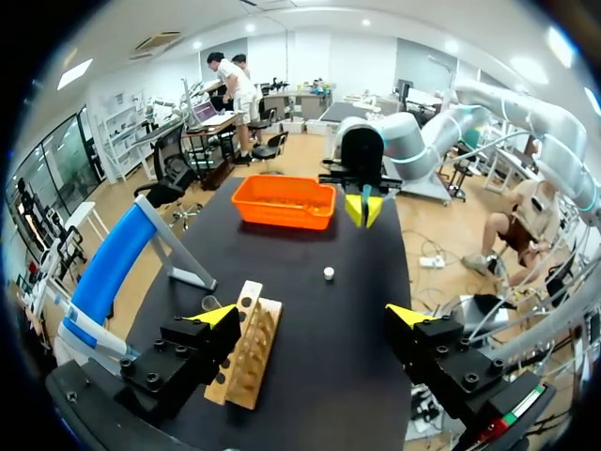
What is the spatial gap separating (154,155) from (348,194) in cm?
141.0

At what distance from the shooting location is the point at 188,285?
44.2 cm

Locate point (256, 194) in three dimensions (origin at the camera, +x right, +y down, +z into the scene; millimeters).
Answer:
(-187, -143, 666)

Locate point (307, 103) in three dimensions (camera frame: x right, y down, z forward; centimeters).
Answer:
(-5.9, -246.7, 316.3)

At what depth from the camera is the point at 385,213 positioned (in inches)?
25.36

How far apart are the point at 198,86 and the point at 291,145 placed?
194.2cm

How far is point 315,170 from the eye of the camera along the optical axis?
2.370 meters

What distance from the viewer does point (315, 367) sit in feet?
1.074

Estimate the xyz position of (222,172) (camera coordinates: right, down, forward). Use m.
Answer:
(-1.155, -0.821, 2.334)

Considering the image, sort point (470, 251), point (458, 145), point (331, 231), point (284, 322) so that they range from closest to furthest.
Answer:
point (284, 322)
point (331, 231)
point (470, 251)
point (458, 145)

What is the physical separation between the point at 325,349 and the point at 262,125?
260.9 centimetres

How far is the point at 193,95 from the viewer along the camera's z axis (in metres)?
2.105

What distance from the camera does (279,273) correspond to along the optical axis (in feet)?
1.574

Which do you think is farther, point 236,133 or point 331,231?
point 236,133

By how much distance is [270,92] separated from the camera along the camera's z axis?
10.932 ft

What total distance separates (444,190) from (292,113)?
2997 millimetres

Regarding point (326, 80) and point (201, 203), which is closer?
point (201, 203)

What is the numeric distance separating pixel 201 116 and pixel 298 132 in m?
2.023

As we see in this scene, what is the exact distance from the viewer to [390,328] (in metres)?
0.092

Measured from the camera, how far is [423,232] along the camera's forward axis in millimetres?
1653

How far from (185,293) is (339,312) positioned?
385 mm

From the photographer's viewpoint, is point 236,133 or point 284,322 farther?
point 236,133

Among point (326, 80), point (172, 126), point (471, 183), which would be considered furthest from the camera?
point (326, 80)
